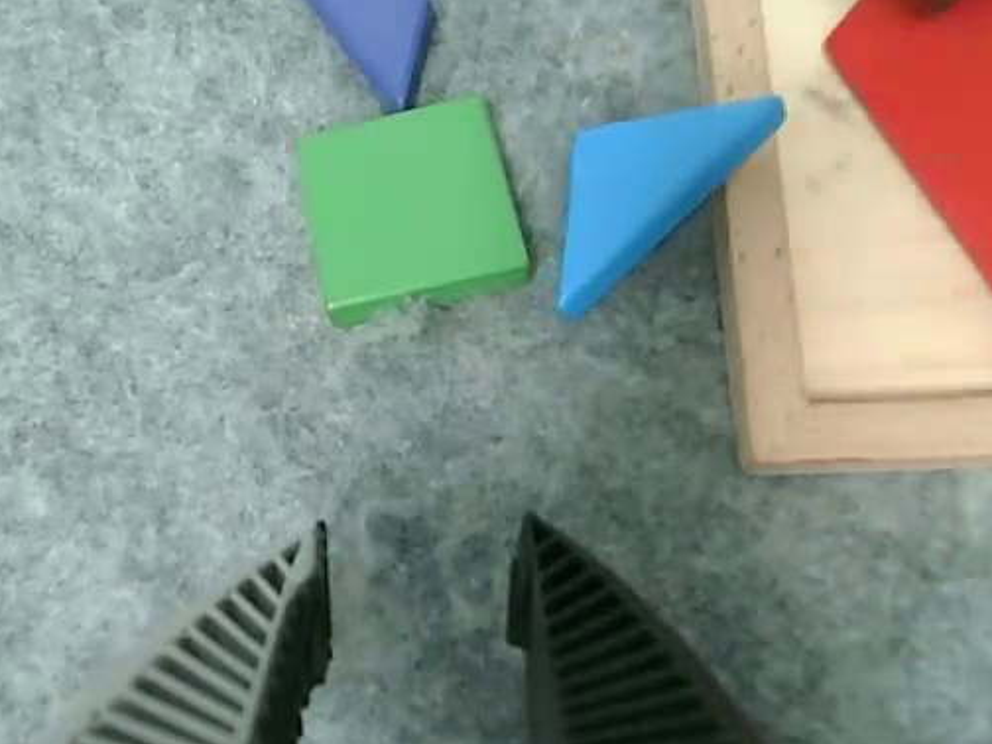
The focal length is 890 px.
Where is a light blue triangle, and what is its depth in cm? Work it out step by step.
Position in the image: (654, 172)
Opposite edges: (599, 126), (684, 219)
Apparent size = √((684 − 599)² + (219 − 126)²) = 126 px
True size ≈ 2.2 cm
Distance from the camera = focal length × true size / apparent size = 890 × 2.2 / 126 = 15.5 cm
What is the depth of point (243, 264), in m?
0.166
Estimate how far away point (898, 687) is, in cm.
14.1
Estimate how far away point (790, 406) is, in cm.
14.2
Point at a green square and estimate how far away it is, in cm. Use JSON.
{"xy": [408, 205], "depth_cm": 15.4}
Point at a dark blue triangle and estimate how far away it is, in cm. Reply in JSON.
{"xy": [369, 14], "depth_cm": 16.5}
